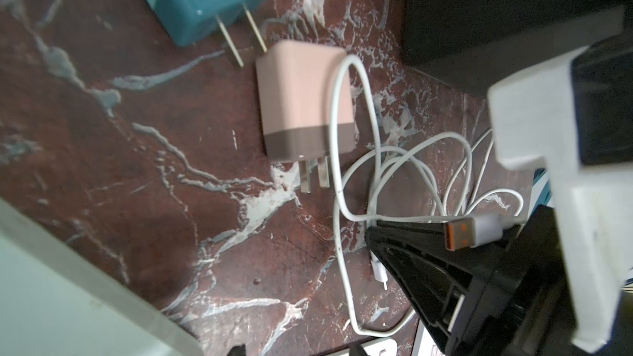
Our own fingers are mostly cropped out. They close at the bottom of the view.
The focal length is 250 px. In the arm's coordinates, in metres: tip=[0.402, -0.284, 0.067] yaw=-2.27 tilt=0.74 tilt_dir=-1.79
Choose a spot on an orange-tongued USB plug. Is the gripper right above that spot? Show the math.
Orange-tongued USB plug: pixel (472, 230)
Where the gripper would land: (240, 306)
Gap right in the picture: about 0.089 m
Gap up in the picture: about 0.036 m
Picture right, in the arm's axes = (cos(yaw), sin(yaw)) = (cos(-2.27), sin(-2.27)) = (-0.644, -0.765)
Picture up, in the arm's axes = (-sin(yaw), cos(yaw)) = (0.765, -0.644)
Move = gap right * picture right + gap up * picture up = 0.089 * (-0.644, -0.765) + 0.036 * (0.765, -0.644) = (-0.030, -0.091) m
New position = tip + move = (0.402, -0.284) + (-0.030, -0.091) = (0.372, -0.375) m
Length of the move = sqrt((-0.030)^2 + (-0.091)^2) = 0.096 m
Lined up (within 0.02 m)? 0.096 >= 0.02, so no
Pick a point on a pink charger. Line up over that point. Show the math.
Pink charger: pixel (302, 99)
Where the gripper would land: (240, 306)
Gap right in the picture: about 0.018 m
Gap up in the picture: about 0.091 m
Picture right, in the arm's axes = (cos(yaw), sin(yaw)) = (cos(-2.27), sin(-2.27)) = (-0.644, -0.765)
Picture up, in the arm's axes = (-sin(yaw), cos(yaw)) = (0.765, -0.644)
Move = gap right * picture right + gap up * picture up = 0.018 * (-0.644, -0.765) + 0.091 * (0.765, -0.644) = (0.058, -0.072) m
New position = tip + move = (0.402, -0.284) + (0.058, -0.072) = (0.460, -0.356) m
Length of the move = sqrt(0.058^2 + (-0.072)^2) = 0.092 m
Lined up already (within 0.02 m)? 0.092 >= 0.02, so no
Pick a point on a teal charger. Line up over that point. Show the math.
Teal charger: pixel (208, 9)
Where the gripper would land: (240, 306)
Gap right in the picture: about -0.020 m
Gap up in the picture: about 0.111 m
Picture right, in the arm's axes = (cos(yaw), sin(yaw)) = (cos(-2.27), sin(-2.27)) = (-0.644, -0.765)
Picture up, in the arm's axes = (-sin(yaw), cos(yaw)) = (0.765, -0.644)
Move = gap right * picture right + gap up * picture up = -0.020 * (-0.644, -0.765) + 0.111 * (0.765, -0.644) = (0.098, -0.056) m
New position = tip + move = (0.402, -0.284) + (0.098, -0.056) = (0.500, -0.340) m
Length of the move = sqrt(0.098^2 + (-0.056)^2) = 0.113 m
Lined up already (within 0.02 m)? 0.113 >= 0.02, so no
